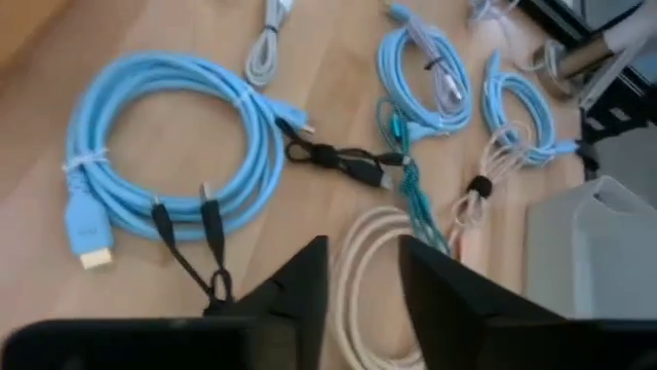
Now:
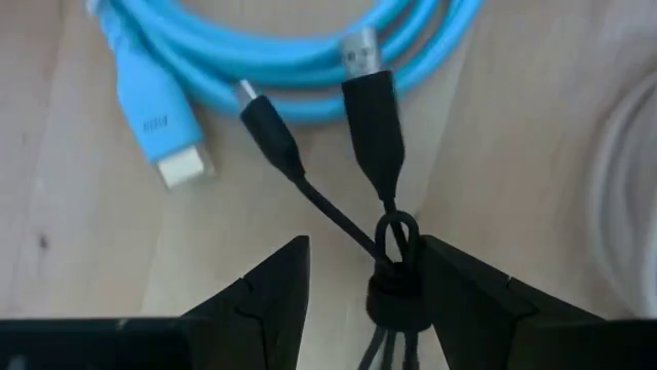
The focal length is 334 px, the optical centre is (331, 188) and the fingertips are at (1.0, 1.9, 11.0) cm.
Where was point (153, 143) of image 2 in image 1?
[82, 243]
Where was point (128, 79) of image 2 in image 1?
[77, 207]
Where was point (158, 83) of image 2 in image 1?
[96, 210]
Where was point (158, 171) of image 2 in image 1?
[79, 260]
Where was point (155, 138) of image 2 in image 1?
[85, 239]
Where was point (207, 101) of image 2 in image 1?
[121, 224]
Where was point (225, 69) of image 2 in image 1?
[137, 208]
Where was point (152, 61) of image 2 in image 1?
[94, 199]
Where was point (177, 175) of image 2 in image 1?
[92, 262]
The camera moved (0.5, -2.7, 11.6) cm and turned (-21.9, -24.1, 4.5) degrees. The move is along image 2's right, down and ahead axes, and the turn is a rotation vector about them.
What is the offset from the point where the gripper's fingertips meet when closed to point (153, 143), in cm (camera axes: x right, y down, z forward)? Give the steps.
In image 1: (82, 243)
Lens distortion: small
Corrected for the turn = (82, 243) rotated by (21.9, 24.1, -4.5) degrees = (256, 125)
Parallax in x = 256 - 153 = 103 px
Pixels from centre = 256 - 331 = -75 px
Depth = (focal length · move right - pixels from centre · move ahead) / parallax = (334 · 0.5 - (-75) · 11.6) / 103 = (167 - (-870)) / 103 = 1037 / 103 = 10.1 cm
Right of the camera = (x - centre x) · depth / focal length = (153 - 331) · 10.1 / 334 = -5.4 cm
Down from the camera = (y - centre y) · depth / focal length = (143 - 188) · 10.1 / 334 = -1.4 cm
From the fingertips = (right, down, depth) - fingertips = (-5.4, -1.4, 10.1) - (1.0, 1.9, 11.0) = (-6.4, -3.3, -0.9) cm
Between the fingers? no
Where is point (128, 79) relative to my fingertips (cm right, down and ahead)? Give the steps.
In image 1: (77, 207)
Lens distortion: small
Corrected for the turn = (77, 207) rotated by (21.9, 24.1, -4.5) degrees = (246, 95)
Parallax in x = 246 - 128 = 118 px
Pixels from centre = 246 - 331 = -85 px
Depth = (focal length · move right - pixels from centre · move ahead) / parallax = (334 · 0.5 - (-85) · 11.6) / 118 = (167 - (-986)) / 118 = 1153 / 118 = 9.8 cm
Right of the camera = (x - centre x) · depth / focal length = (128 - 331) · 9.8 / 334 = -6.0 cm
Down from the camera = (y - centre y) · depth / focal length = (79 - 188) · 9.8 / 334 = -3.2 cm
From the fingertips = (right, down, depth) - fingertips = (-6.0, -3.2, 9.8) - (1.0, 1.9, 11.0) = (-7.0, -5.1, -1.2) cm
Between the fingers? no
